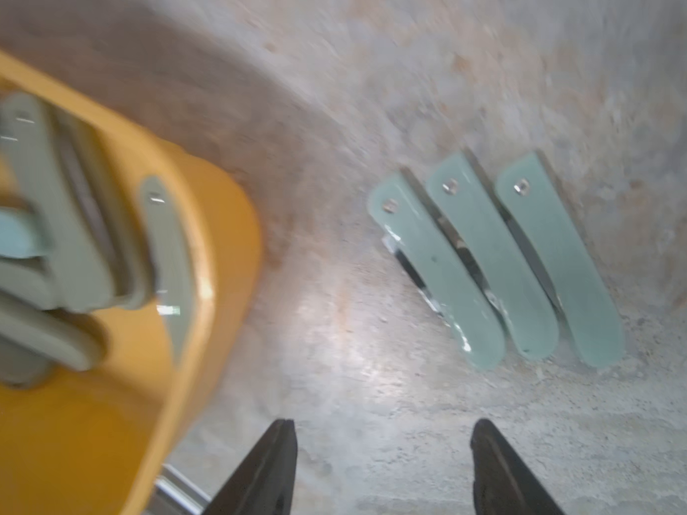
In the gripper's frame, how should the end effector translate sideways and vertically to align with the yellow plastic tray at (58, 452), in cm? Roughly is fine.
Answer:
17 cm left, 8 cm down
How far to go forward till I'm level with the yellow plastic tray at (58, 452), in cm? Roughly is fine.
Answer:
about 4 cm
